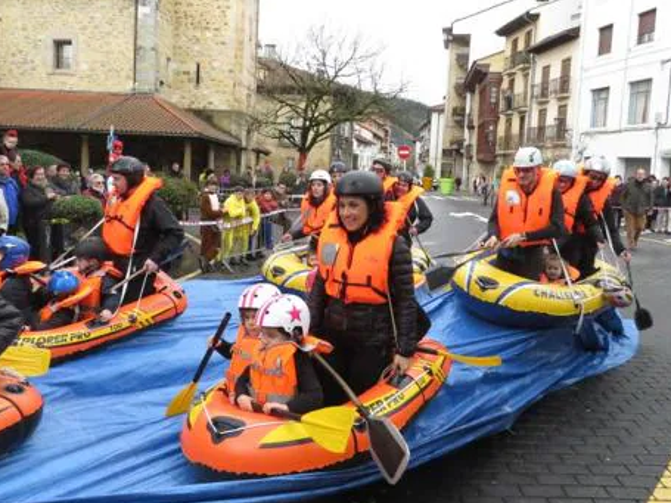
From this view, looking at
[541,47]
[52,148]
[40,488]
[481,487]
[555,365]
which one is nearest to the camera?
[40,488]

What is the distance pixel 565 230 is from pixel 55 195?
8016mm

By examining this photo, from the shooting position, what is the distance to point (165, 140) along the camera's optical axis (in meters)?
30.9

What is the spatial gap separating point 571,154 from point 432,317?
3301cm

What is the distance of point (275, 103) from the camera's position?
139 feet

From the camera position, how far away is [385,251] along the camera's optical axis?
4.85 m

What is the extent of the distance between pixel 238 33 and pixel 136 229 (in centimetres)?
2774

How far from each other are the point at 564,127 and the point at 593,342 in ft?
115

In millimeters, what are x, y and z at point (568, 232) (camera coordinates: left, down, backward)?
(-2461, -203, -7687)

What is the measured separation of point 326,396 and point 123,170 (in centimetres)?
348

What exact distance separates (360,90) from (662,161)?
54.7 ft

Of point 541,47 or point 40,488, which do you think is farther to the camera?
point 541,47

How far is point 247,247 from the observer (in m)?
14.3

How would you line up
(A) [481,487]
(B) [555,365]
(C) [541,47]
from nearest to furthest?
(A) [481,487], (B) [555,365], (C) [541,47]

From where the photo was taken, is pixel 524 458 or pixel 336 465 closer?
pixel 336 465

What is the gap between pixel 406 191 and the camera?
9.95 meters

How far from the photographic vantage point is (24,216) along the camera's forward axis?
34.7 feet

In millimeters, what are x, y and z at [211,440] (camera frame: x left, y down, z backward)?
(714, 1087, -4124)

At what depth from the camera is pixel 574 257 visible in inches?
336

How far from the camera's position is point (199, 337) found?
24.3ft

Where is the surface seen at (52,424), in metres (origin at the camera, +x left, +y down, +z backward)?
(1.96, 1.20, -4.93)

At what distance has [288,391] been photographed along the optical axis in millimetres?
4512
